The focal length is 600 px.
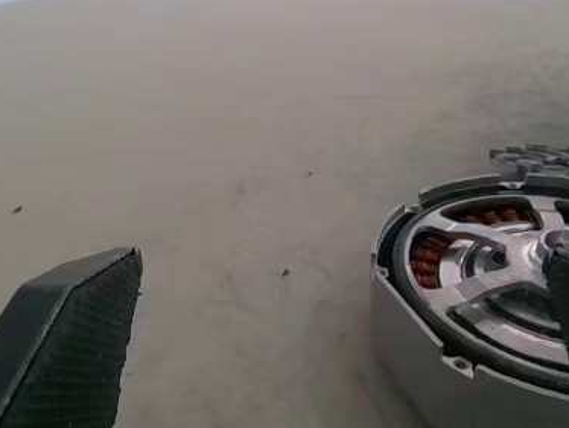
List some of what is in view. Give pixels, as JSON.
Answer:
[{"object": "spoked rotor", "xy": [539, 279]}]

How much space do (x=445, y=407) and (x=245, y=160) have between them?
162 mm

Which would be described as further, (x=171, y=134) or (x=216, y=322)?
(x=171, y=134)

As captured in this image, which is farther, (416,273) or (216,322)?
(216,322)

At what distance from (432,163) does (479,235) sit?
10.7 cm

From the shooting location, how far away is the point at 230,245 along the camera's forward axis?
205 millimetres

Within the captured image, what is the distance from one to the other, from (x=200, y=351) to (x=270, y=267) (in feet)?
0.139

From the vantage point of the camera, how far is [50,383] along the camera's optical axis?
6.8cm

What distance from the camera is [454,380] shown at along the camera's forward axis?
0.396 ft

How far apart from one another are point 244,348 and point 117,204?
0.100 m

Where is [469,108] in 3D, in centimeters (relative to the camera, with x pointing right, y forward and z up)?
(9.6, 31.1, 5.5)

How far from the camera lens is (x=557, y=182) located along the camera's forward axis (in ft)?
0.573

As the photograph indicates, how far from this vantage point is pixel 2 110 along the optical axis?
0.340m

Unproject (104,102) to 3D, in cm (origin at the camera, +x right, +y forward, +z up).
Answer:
(-10.3, 34.2, 6.4)

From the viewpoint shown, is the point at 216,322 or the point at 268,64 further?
the point at 268,64

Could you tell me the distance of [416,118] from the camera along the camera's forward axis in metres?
0.301

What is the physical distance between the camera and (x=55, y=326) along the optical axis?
71 mm

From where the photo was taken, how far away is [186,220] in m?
0.222
